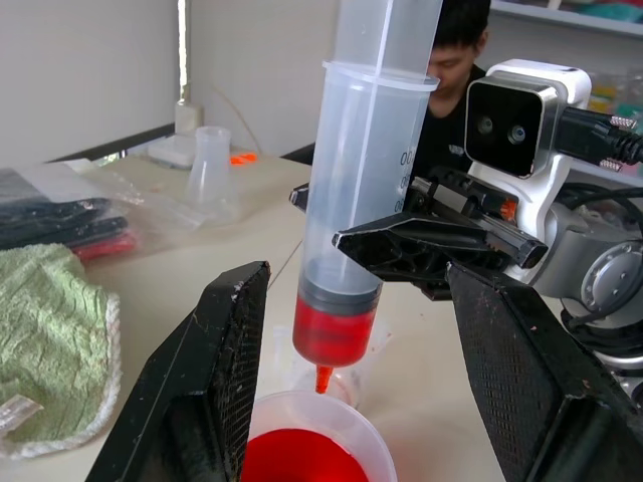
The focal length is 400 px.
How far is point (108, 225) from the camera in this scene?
464 millimetres

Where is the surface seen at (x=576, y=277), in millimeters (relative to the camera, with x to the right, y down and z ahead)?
(155, 23, 237)

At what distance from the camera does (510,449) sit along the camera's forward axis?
2.73 inches

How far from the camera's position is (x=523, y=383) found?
6.6cm

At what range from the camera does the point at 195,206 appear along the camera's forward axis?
0.576 metres

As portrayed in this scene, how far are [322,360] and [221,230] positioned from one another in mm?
426

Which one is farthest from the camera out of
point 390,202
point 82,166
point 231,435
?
point 82,166

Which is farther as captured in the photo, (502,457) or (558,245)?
(558,245)

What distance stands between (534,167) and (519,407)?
0.451ft

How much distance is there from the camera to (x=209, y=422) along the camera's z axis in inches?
2.38

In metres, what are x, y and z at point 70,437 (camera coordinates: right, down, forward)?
(-0.181, 0.142, 0.280)

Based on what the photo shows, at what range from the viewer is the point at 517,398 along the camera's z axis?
6.8cm

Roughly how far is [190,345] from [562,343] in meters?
0.062

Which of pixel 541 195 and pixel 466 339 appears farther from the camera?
pixel 541 195

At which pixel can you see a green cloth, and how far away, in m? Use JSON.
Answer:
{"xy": [49, 320], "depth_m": 0.315}

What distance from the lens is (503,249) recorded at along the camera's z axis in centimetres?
16.4

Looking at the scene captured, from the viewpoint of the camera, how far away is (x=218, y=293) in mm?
78

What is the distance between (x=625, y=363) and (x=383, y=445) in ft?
0.646
